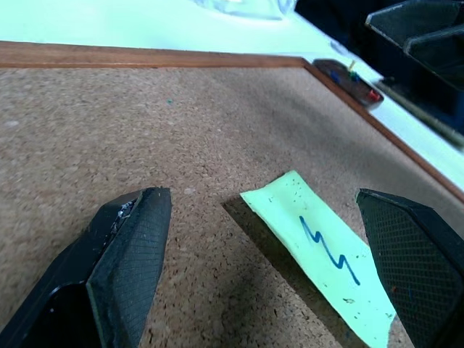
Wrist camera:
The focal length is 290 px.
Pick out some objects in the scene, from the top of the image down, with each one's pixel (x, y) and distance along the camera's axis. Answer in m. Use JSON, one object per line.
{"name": "dark tray with pushpins", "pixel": [349, 80], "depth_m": 0.354}
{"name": "cork board", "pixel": [72, 141], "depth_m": 0.116}
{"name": "green paper strip", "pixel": [339, 264], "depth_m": 0.132}

